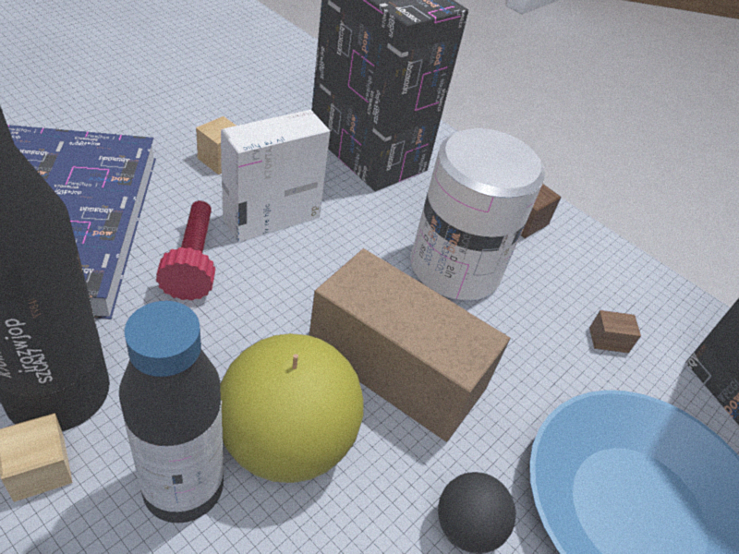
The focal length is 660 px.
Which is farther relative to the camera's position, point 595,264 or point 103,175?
point 595,264

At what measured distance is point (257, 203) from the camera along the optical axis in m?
0.494

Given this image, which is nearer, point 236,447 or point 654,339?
point 236,447

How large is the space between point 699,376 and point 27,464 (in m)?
0.441

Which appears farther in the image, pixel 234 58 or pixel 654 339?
pixel 234 58

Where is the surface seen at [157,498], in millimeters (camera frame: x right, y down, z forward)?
(-109, 114, 340)

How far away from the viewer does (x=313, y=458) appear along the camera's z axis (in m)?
0.344

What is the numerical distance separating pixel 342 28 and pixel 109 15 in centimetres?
33.8

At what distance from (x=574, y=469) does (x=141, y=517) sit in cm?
25.7

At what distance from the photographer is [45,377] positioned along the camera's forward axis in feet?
1.139

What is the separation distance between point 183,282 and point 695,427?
352 mm

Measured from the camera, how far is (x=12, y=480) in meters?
0.340

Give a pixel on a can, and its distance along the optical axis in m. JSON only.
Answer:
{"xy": [475, 212], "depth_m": 0.438}

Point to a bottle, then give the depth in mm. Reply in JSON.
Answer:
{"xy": [172, 413], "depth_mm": 286}

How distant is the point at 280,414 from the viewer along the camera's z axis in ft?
1.101

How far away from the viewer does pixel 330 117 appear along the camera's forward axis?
0.587 meters

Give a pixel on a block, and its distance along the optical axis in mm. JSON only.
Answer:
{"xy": [33, 458], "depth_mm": 343}

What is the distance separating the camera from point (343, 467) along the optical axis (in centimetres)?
39.6

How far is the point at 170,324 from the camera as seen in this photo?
10.82 inches

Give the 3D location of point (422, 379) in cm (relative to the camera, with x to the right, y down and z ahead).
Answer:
(3.2, 6.1, 39.5)
